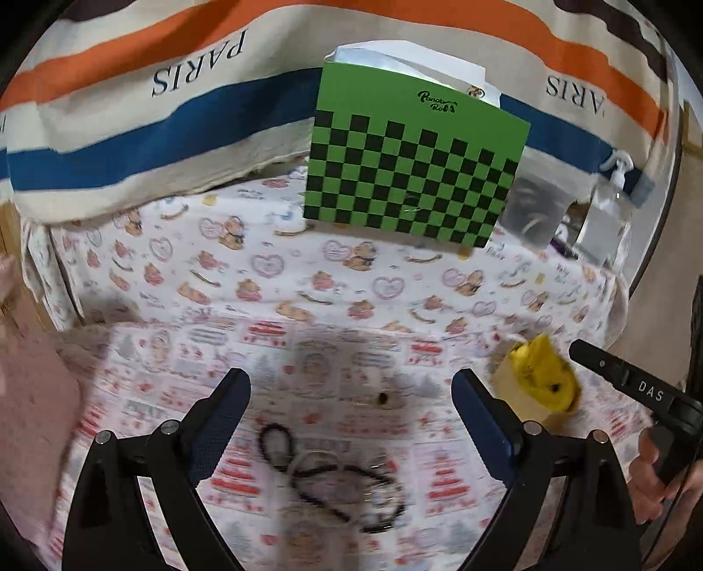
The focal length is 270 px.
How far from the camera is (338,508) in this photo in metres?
0.157

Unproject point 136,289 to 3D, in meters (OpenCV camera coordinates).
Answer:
(-0.291, -0.009, 0.279)

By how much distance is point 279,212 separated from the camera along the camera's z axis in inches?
9.36

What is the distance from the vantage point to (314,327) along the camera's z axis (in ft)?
0.965

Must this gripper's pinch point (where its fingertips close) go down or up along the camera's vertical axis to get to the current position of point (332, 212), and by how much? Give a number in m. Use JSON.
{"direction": "up", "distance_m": 0.104}

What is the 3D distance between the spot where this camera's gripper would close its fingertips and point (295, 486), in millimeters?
123

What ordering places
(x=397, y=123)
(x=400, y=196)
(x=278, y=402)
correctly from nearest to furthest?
1. (x=397, y=123)
2. (x=400, y=196)
3. (x=278, y=402)

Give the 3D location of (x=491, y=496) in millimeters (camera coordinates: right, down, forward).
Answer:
(126, 182, 169)

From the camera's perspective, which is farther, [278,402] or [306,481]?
[278,402]

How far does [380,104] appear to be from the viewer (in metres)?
0.157

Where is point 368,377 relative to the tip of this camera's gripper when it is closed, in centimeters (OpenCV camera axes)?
(1.8, 4.9, 13.9)

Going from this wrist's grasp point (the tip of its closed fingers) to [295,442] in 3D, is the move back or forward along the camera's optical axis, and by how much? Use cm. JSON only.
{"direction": "forward", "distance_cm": 6.6}

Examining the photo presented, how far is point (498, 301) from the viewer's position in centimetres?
31.2

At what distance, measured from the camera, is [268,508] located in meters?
0.147

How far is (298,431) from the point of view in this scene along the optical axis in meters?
0.207

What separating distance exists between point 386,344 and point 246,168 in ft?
0.801

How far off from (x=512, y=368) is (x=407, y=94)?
0.286 metres

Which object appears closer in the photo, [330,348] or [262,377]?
[262,377]

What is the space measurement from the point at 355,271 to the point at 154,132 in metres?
0.267

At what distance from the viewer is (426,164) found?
18.8 cm

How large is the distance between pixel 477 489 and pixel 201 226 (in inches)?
14.51

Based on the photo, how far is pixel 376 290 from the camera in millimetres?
299

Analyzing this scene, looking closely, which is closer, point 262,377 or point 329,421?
point 329,421

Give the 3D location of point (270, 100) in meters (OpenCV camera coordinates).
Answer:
(-0.079, -0.190, 0.202)

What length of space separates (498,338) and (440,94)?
31.6cm

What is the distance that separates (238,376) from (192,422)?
0.104 feet

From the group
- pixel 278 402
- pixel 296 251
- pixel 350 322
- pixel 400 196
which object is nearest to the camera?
pixel 400 196
